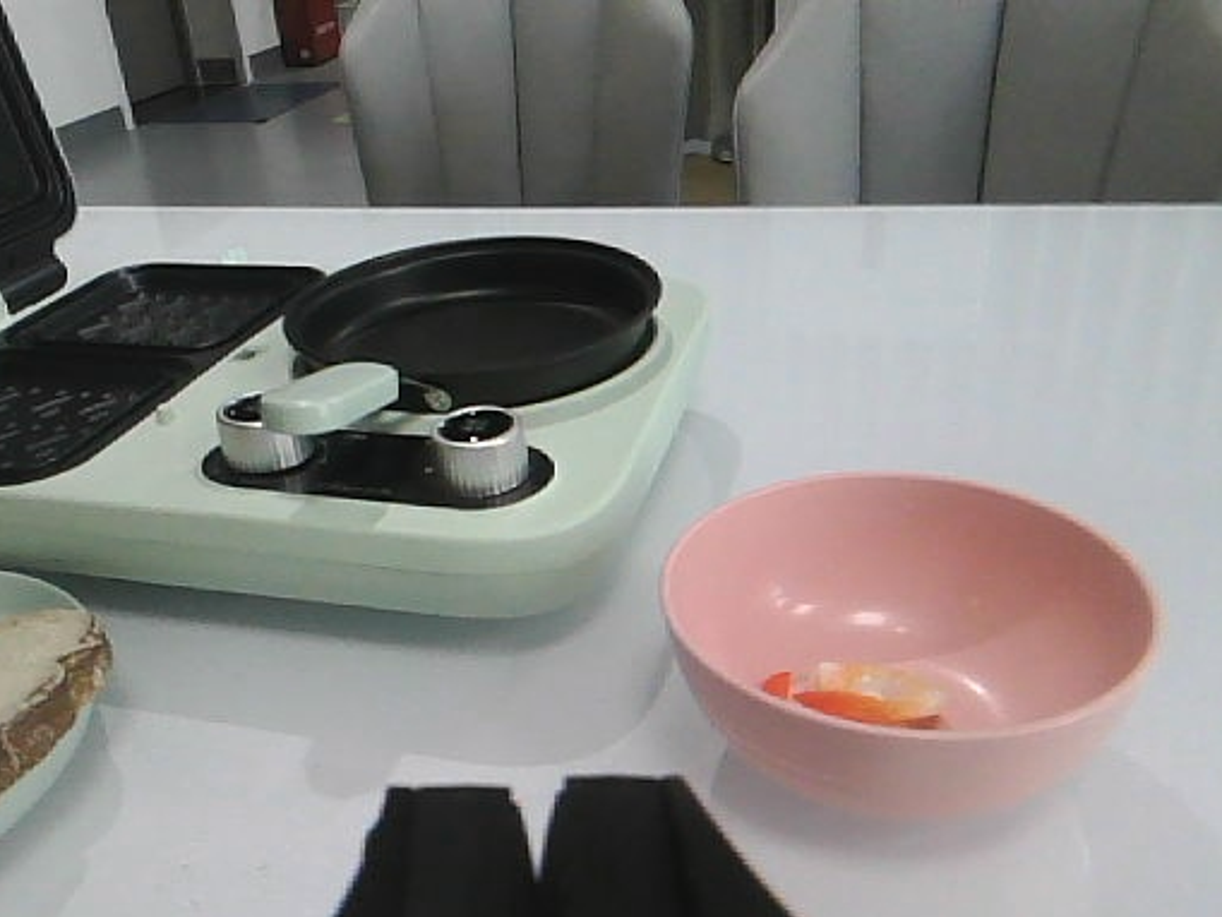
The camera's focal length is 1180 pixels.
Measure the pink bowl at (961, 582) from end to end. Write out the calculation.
Real span: about 12.2 cm
Endpoints: (675, 644), (1153, 644)
Span in the image = 1153 - 675 = 478 px
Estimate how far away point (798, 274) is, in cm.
73.0
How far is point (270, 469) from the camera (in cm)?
42.7
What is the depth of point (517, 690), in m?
0.406
